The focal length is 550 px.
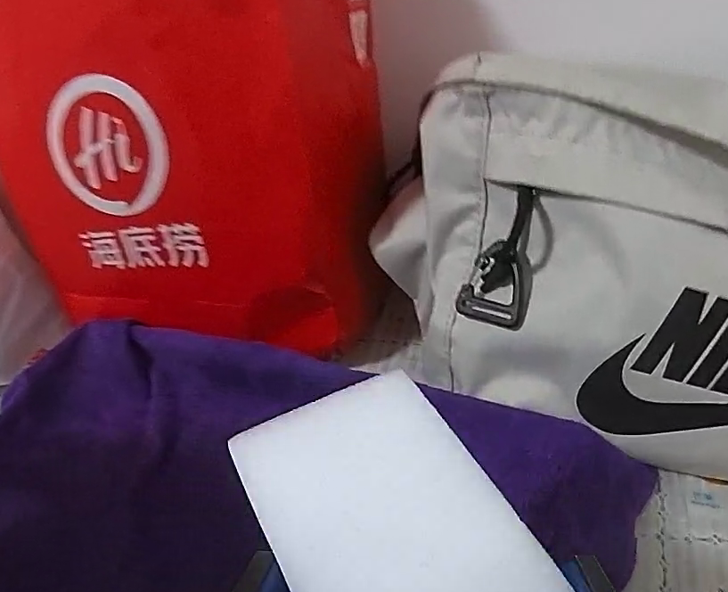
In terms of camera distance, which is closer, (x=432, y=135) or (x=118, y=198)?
(x=432, y=135)

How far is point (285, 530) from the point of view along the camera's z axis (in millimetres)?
111

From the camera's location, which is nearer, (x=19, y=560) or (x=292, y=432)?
(x=292, y=432)

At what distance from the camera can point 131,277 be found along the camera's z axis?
0.32 meters

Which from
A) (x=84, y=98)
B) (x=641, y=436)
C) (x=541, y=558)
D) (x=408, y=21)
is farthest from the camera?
(x=408, y=21)

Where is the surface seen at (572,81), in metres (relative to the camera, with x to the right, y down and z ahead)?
(0.088, -0.100, 0.220)

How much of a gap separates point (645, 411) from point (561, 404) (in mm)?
39

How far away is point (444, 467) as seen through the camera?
0.11 metres

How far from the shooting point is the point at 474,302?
0.25 m

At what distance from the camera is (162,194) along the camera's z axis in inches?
10.93

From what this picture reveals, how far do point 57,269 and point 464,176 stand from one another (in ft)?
0.91

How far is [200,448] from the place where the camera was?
0.28 metres

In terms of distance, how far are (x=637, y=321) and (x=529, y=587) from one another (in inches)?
6.03

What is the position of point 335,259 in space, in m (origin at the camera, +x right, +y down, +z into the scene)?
(-0.015, -0.020, 0.294)

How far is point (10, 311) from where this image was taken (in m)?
0.36

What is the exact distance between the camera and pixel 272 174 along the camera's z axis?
10.12 inches

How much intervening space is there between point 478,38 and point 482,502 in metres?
0.30

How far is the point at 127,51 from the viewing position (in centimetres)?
23.2

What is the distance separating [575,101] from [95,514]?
311mm

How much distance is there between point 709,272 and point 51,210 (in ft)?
1.19

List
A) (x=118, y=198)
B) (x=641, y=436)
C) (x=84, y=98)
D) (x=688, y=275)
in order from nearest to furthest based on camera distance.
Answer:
1. (x=688, y=275)
2. (x=641, y=436)
3. (x=84, y=98)
4. (x=118, y=198)

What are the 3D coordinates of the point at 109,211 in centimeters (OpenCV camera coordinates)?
(-14.8, -5.5, 29.5)

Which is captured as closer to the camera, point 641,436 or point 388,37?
point 641,436
